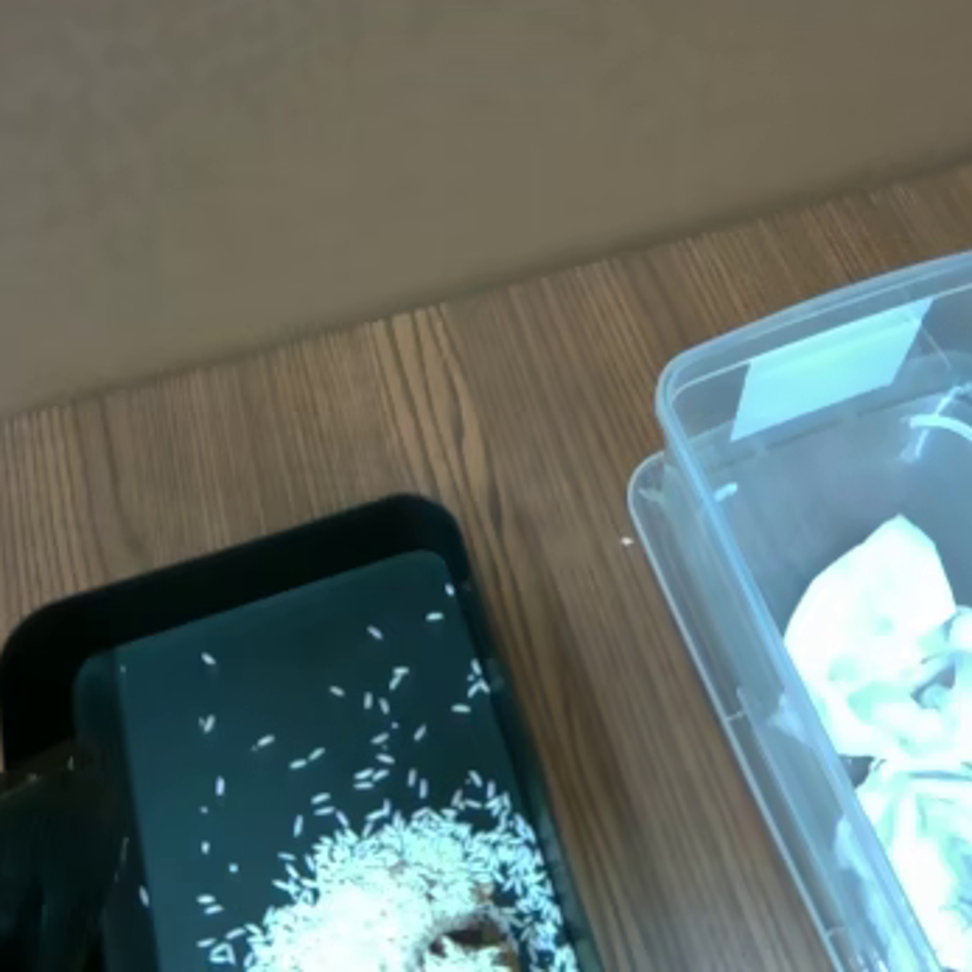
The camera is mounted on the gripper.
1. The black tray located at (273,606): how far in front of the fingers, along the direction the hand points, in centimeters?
26.4 centimeters.
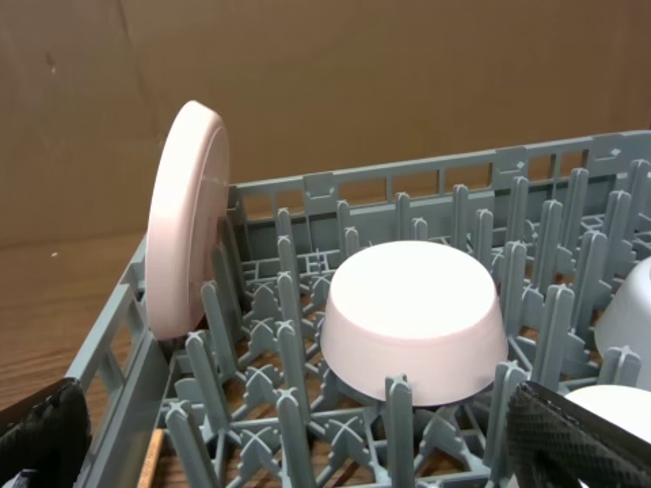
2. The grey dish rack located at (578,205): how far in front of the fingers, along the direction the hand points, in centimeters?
30.2 centimeters.
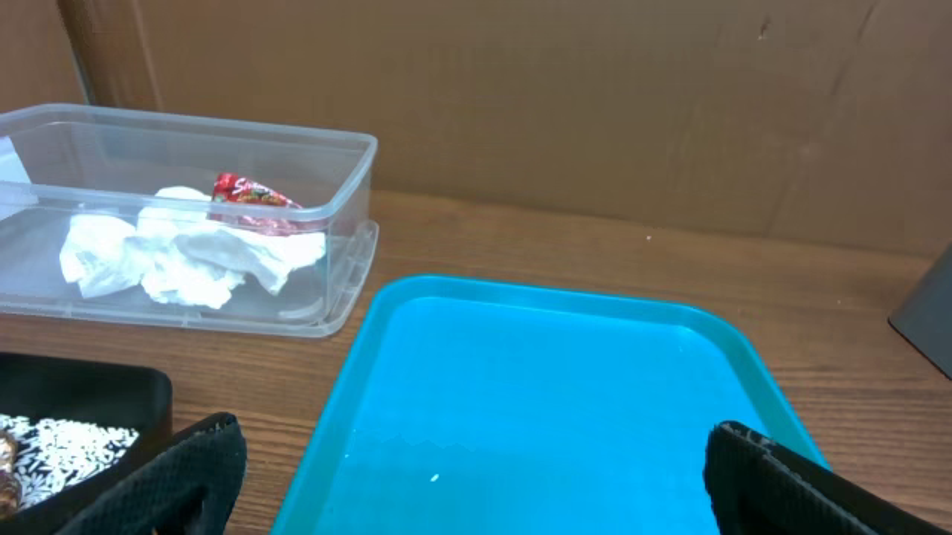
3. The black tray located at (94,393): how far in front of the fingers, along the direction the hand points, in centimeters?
14.2 centimeters.
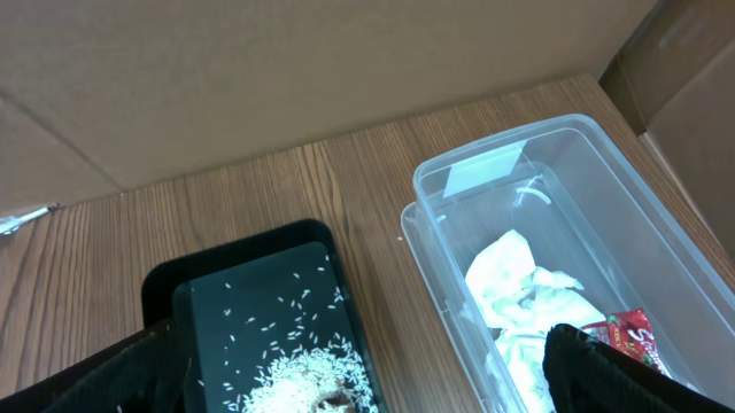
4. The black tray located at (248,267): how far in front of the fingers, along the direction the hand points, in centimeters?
25.9 centimeters.
